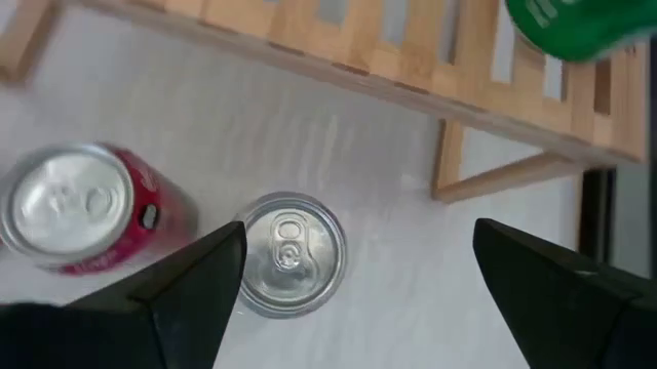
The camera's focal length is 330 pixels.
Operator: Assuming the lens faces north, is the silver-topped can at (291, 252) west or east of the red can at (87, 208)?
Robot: East
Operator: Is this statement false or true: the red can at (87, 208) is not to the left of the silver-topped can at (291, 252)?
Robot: False
